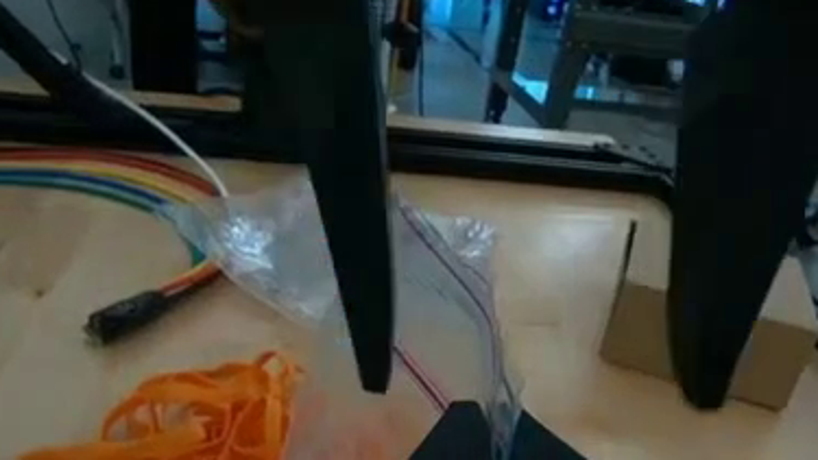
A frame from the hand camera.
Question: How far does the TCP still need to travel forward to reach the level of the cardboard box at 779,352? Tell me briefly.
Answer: Roughly 249 mm.

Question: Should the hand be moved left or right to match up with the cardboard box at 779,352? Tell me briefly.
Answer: Right, I think.

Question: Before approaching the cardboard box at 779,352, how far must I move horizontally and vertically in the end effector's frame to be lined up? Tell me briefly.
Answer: Move 186 mm right and 95 mm down.

